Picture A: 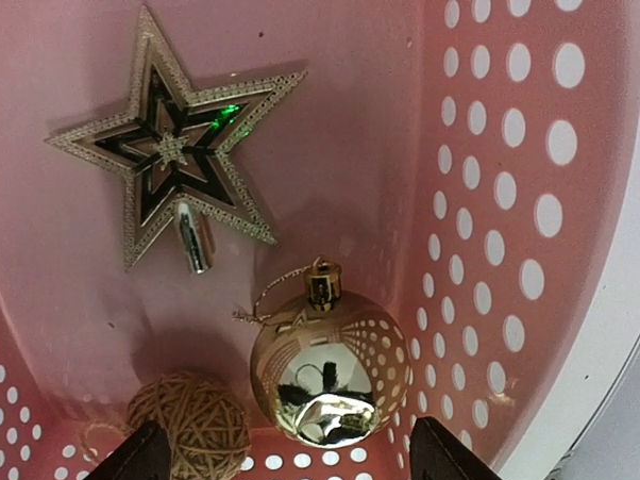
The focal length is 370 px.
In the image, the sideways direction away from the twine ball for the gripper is right.
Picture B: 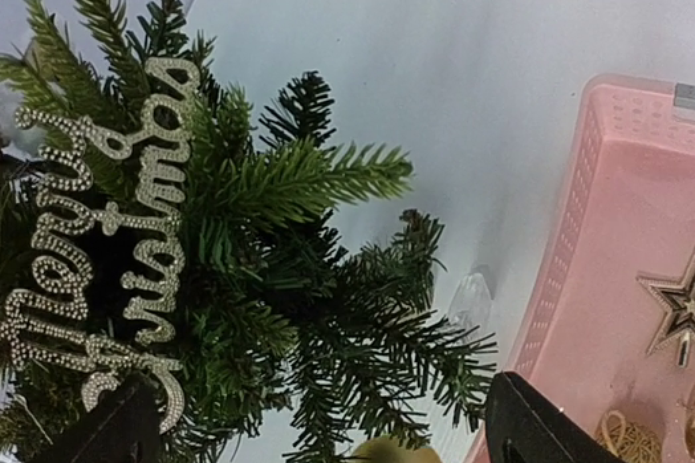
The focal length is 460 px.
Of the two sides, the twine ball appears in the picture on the right.
